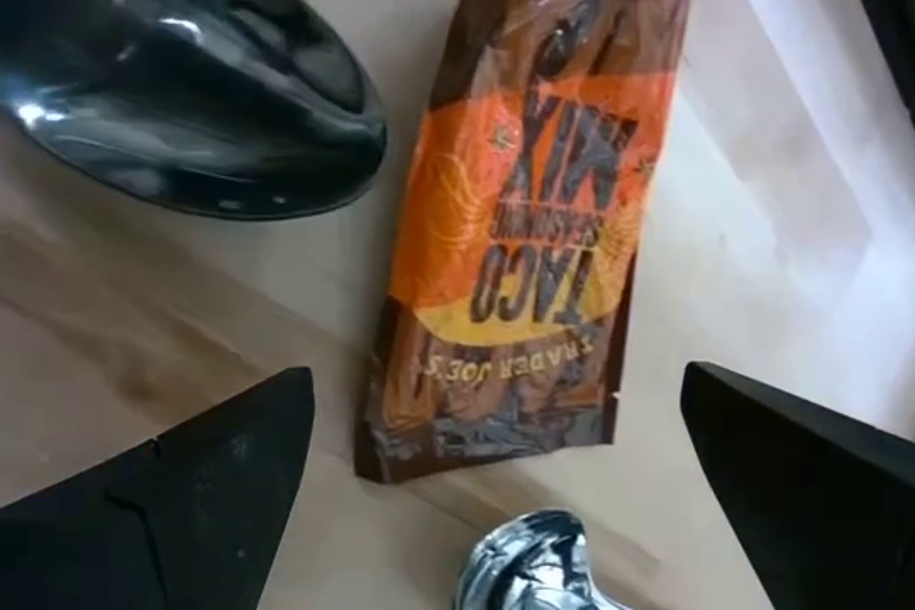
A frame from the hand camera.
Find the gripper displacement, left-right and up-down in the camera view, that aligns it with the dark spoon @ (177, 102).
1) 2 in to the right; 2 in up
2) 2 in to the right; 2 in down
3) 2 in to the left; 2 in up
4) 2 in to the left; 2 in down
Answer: 3) 2 in to the left; 2 in up
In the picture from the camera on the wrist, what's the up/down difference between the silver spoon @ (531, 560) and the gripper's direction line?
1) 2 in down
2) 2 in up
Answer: 1) 2 in down
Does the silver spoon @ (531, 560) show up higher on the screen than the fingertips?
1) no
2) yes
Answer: 1) no
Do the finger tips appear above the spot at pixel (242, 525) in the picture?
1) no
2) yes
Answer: 2) yes
